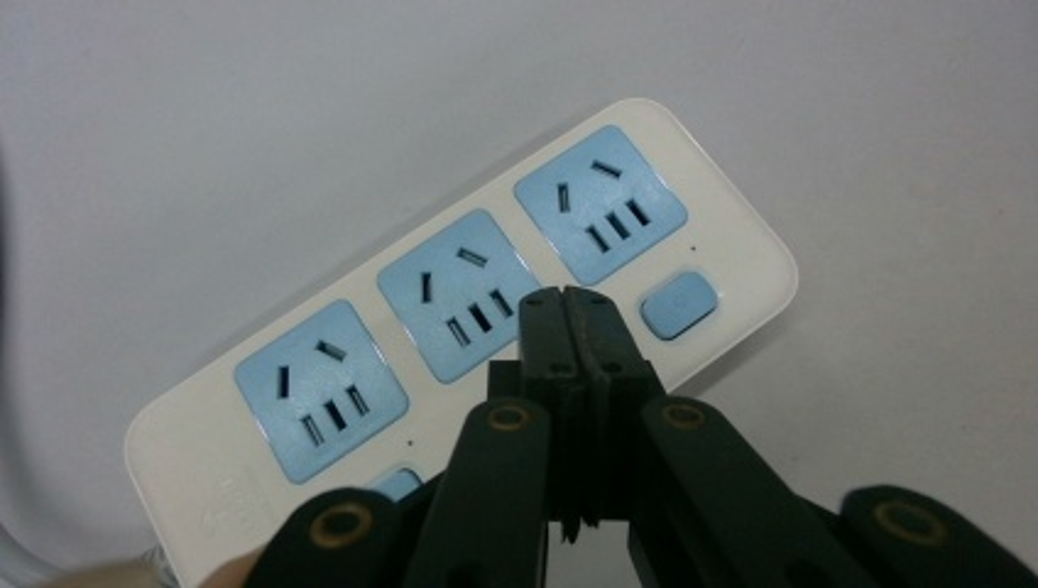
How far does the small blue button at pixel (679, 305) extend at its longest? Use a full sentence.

Along its longest axis, the small blue button at pixel (679, 305) measures 0.018 m.

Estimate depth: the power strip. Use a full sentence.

The power strip appears at a camera distance of 0.129 m.

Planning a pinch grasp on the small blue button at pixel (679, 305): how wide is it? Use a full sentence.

The real width of the small blue button at pixel (679, 305) is roughly 0.012 m.

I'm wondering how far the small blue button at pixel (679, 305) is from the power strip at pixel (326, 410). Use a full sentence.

Taking depth into account, the power strip at pixel (326, 410) and the small blue button at pixel (679, 305) are 0.090 m apart.

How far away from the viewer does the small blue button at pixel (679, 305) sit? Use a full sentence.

The image puts the small blue button at pixel (679, 305) at a depth of 0.130 m.

